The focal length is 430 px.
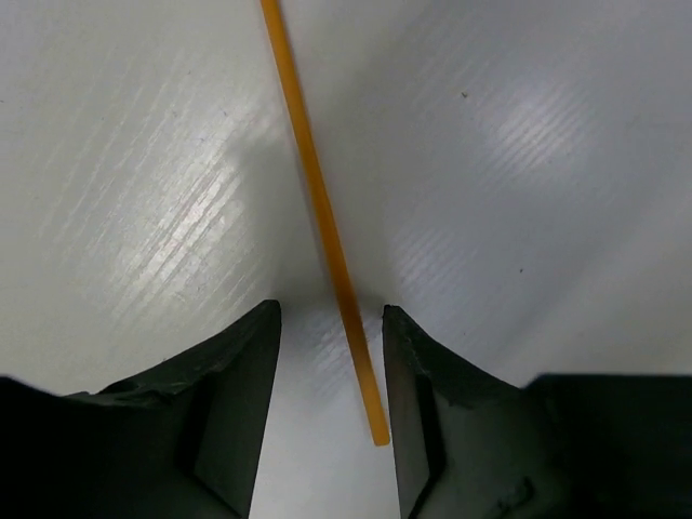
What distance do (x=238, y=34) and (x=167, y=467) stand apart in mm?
111

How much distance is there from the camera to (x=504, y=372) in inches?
6.60

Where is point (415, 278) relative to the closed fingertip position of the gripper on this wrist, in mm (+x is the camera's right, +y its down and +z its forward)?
(31, -11, 1)

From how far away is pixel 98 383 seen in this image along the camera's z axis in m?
0.158

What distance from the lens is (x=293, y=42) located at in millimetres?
121

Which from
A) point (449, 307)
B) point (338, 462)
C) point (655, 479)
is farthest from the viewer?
point (338, 462)

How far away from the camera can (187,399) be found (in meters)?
0.067

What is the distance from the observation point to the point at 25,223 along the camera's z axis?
0.442 ft

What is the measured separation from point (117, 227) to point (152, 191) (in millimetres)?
18

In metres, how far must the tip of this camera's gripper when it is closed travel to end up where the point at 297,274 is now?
0.017

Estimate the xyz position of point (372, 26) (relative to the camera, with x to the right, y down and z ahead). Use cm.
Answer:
(0.8, -6.8, 12.1)

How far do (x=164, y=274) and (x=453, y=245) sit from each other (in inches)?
3.91

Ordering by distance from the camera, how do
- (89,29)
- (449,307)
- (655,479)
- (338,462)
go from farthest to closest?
(338,462) > (449,307) > (89,29) > (655,479)

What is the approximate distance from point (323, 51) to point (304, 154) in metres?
0.030

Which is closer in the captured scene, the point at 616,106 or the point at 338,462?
the point at 616,106

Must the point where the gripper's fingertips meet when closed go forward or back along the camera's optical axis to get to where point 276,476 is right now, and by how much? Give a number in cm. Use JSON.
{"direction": "forward", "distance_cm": 3.1}

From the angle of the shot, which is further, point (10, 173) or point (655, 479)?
point (10, 173)

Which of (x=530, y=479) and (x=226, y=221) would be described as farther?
(x=226, y=221)

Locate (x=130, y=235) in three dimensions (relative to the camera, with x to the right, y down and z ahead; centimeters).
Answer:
(-7.1, -0.9, 13.8)

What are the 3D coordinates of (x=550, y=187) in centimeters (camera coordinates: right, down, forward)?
(6.9, -2.5, 14.1)

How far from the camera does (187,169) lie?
0.433 feet

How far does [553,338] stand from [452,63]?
108 mm

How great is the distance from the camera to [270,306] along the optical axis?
0.138 metres

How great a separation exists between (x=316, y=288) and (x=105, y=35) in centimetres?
9.7

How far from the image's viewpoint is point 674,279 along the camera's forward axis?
157mm

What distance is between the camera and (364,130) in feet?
0.430

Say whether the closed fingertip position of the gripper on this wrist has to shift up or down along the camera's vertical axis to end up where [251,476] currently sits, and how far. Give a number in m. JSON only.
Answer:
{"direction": "down", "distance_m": 0.038}
